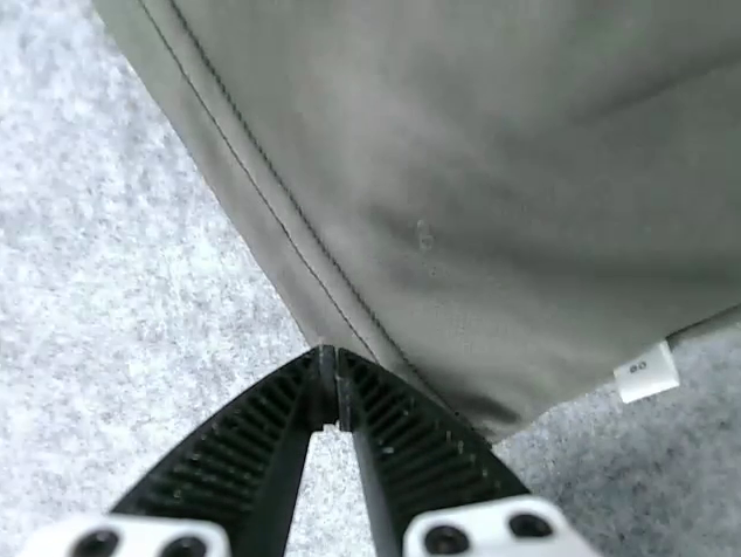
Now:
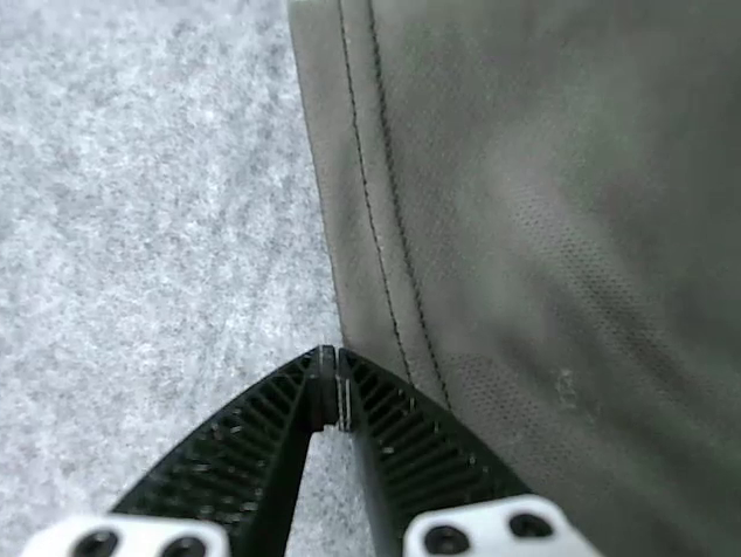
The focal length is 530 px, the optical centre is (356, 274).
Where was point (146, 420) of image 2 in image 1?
[147, 363]
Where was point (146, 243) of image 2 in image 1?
[83, 233]
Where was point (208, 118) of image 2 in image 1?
[81, 110]
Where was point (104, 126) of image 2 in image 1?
[5, 150]
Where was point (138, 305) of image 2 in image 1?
[100, 282]
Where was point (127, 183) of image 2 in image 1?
[45, 189]
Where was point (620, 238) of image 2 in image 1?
[442, 87]
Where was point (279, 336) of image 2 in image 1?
[215, 265]
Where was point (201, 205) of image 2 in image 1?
[109, 185]
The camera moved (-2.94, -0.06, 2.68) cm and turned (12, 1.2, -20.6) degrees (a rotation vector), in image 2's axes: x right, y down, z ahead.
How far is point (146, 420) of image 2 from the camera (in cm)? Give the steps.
Match in image 1: (147, 363)
Lens distortion: small
With the camera's turn undone = (147, 363) rotated by (-12, -1.2, 20.6) degrees = (85, 394)
Disparity in x = 85 - 146 = -61 px
Pixels from centre = 85 - 356 = -271 px
Depth = (focal length × move right - pixels from centre × move ahead) / disparity = (530 × (-2.94) - (-271) × 2.68) / (-61) = (-1558.2 - (-726.28)) / (-61) = -831.92 / (-61) = 13.6 cm
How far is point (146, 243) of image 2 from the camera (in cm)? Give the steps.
Match in image 1: (83, 233)
Lens distortion: small
With the camera's turn undone = (83, 233) rotated by (-12, -1.2, 20.6) degrees = (85, 246)
Disparity in x = 85 - 146 = -61 px
Pixels from centre = 85 - 356 = -271 px
Depth = (focal length × move right - pixels from centre × move ahead) / disparity = (530 × (-2.94) - (-271) × 2.68) / (-61) = (-1558.2 - (-726.28)) / (-61) = -831.92 / (-61) = 13.6 cm
